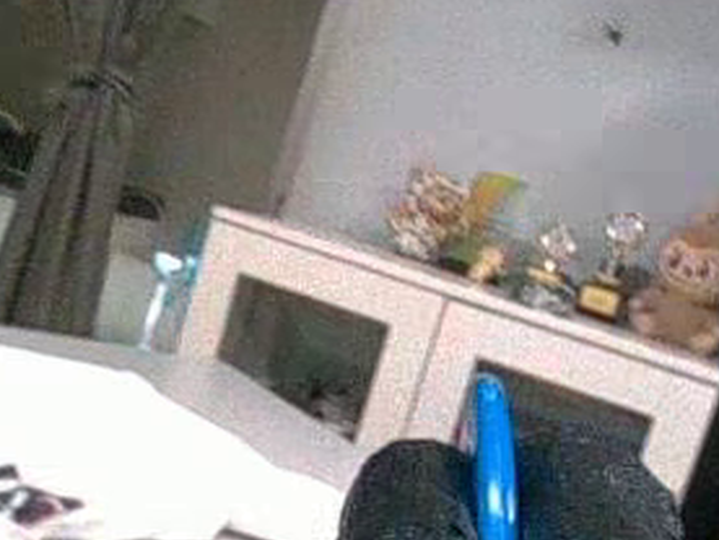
| point (512,499) depth from viewpoint | 8.1cm |
| distance from camera to point (203,414) | 105.1cm |
| lens-to-point (704,289) distance | 152.6cm |
| distance from point (198,481) to point (512,499) | 71.2cm |
| point (133,512) depth estimate | 68.8cm |
| point (198,481) distance from lens | 76.7cm |
| point (149,440) range from camera | 82.2cm |
| distance from camera to point (58,447) | 76.5cm |
